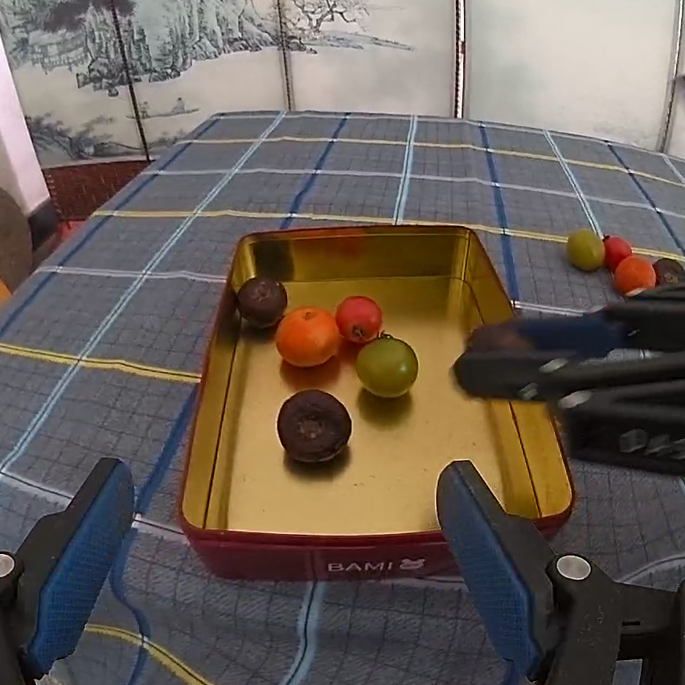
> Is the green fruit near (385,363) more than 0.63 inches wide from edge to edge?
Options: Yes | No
Yes
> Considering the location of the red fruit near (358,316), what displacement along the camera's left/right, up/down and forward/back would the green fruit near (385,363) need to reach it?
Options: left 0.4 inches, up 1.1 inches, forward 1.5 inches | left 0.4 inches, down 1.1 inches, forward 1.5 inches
left 0.4 inches, up 1.1 inches, forward 1.5 inches
